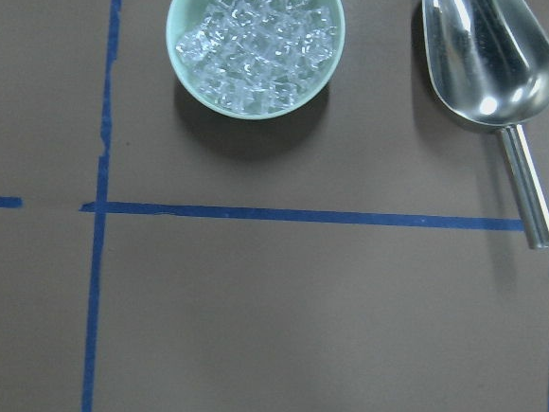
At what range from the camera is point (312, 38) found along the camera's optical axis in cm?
35.0

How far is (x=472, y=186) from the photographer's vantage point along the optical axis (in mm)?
377

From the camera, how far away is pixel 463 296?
0.38 m

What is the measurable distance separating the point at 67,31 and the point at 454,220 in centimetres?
38.2

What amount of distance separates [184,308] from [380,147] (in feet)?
0.73

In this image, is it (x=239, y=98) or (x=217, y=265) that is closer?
(x=239, y=98)

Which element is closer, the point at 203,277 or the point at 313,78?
the point at 313,78

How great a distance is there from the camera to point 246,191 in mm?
385

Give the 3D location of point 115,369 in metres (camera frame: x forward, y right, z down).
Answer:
(0.385, -0.139, 0.144)

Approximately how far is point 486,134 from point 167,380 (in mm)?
350

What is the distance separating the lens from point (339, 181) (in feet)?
1.25

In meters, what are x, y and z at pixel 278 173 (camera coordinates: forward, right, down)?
(0.384, 0.004, -0.028)

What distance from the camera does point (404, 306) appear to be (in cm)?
37.7

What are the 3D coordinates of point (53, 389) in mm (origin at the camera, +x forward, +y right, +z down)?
(387, -195, 162)

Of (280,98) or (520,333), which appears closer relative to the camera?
(280,98)

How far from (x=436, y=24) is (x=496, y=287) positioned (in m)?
0.23

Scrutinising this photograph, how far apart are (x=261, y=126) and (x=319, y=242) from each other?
4.49 inches

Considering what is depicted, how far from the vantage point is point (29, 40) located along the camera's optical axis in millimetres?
396

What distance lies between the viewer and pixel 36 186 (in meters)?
0.39

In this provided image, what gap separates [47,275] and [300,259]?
0.23 m

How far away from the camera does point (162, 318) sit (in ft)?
1.26
